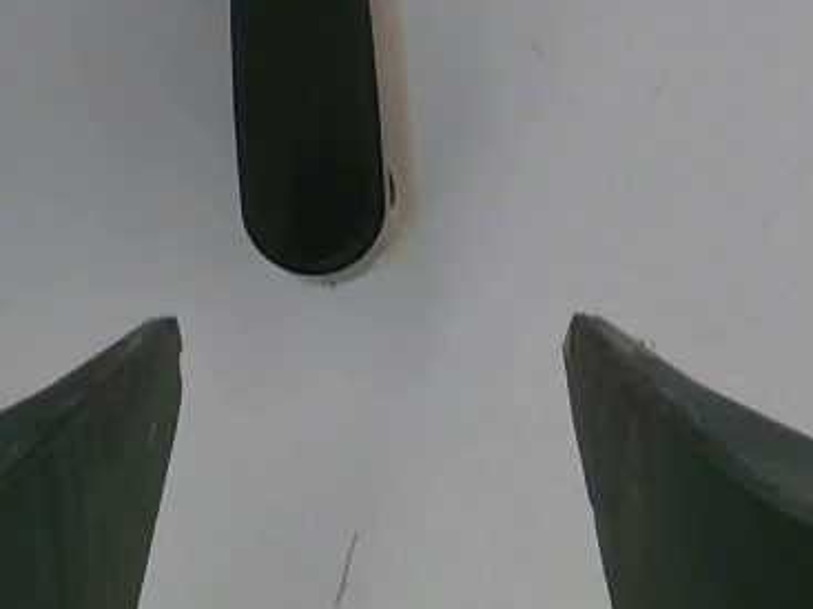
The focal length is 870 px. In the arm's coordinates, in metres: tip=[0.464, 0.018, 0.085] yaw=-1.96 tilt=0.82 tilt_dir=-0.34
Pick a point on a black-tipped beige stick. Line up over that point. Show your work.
Black-tipped beige stick: at (306, 105)
Where the gripper would land: (388, 252)
Offset right in the picture ≈ -0.012 m
Offset up in the picture ≈ 0.034 m
Picture right, in the arm's axes = (cos(yaw), sin(yaw)) = (cos(-1.96), sin(-1.96)) = (-0.379, -0.925)
Picture up, in the arm's axes = (-sin(yaw), cos(yaw)) = (0.925, -0.379)
Move = offset right * picture right + offset up * picture up = -0.012 * (-0.379, -0.925) + 0.034 * (0.925, -0.379) = (0.036, -0.002) m
Target = tip + move = (0.464, 0.018) + (0.036, -0.002) = (0.500, 0.016) m
Distance to move = sqrt(0.036^2 + (-0.002)^2) = 0.036 m
Lined up already (within 0.02 m)? 0.036 >= 0.02, so no
